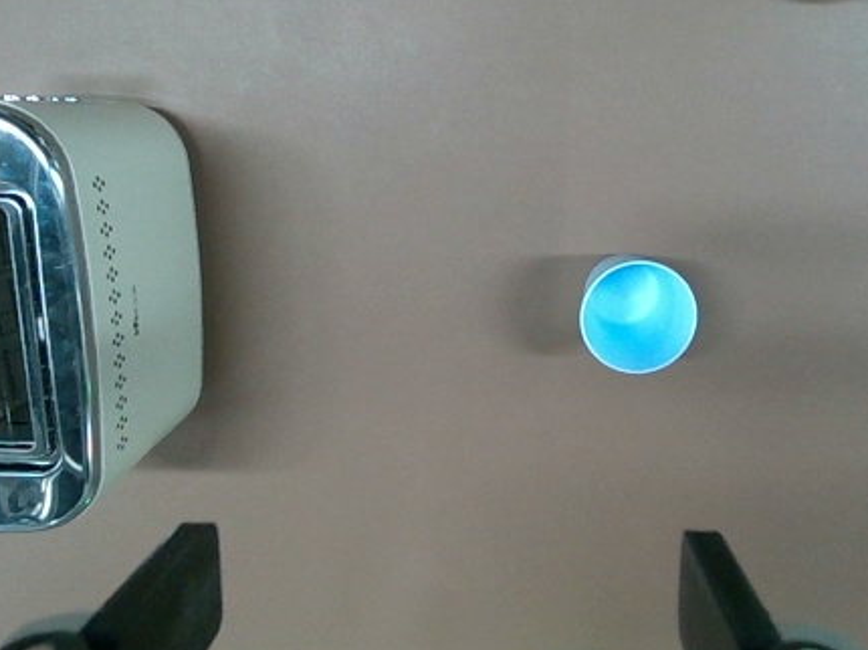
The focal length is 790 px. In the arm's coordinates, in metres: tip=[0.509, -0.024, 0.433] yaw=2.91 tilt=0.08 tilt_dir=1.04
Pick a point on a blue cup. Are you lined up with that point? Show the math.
Blue cup: at (636, 307)
Going straight down, the gripper lands at: (501, 263)
Gap right in the image ≈ 0.102 m
Gap up in the image ≈ -0.035 m
Image right, in the arm's axes = (cos(yaw), sin(yaw)) = (cos(2.91), sin(2.91)) = (-0.973, 0.230)
Image up, in the arm's axes = (-sin(yaw), cos(yaw)) = (-0.230, -0.973)
Move = gap right * image right + gap up * image up = 0.102 * (-0.973, 0.230) + (-0.035) * (-0.230, -0.973) = (-0.091, 0.058) m
Target = tip + move = (0.509, -0.024) + (-0.091, 0.058) = (0.418, 0.034) m
Distance to move = sqrt((-0.091)^2 + 0.058^2) = 0.108 m
Lined up (within 0.02 m)? 0.108 >= 0.02, so no
